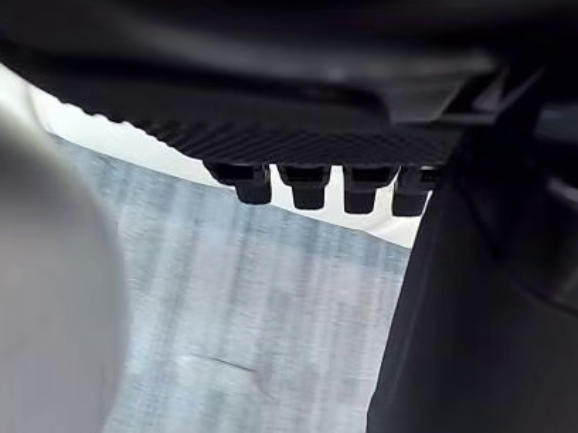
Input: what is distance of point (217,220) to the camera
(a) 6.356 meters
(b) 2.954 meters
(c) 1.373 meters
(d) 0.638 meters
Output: (d)
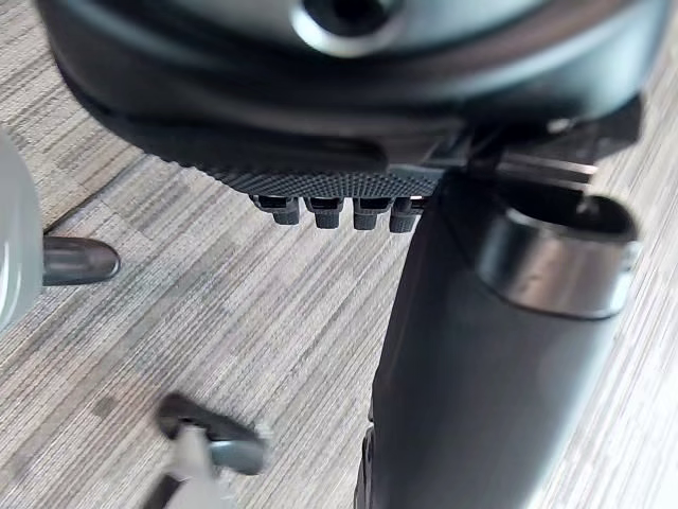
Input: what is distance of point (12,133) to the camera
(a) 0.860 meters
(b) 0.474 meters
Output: (b)
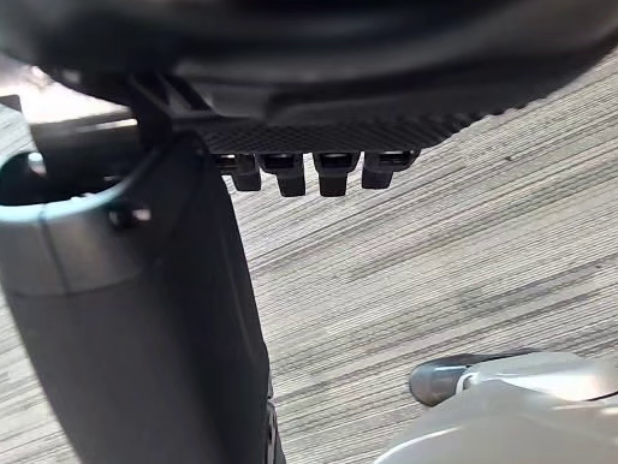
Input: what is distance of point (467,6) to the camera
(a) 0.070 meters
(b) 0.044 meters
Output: (b)
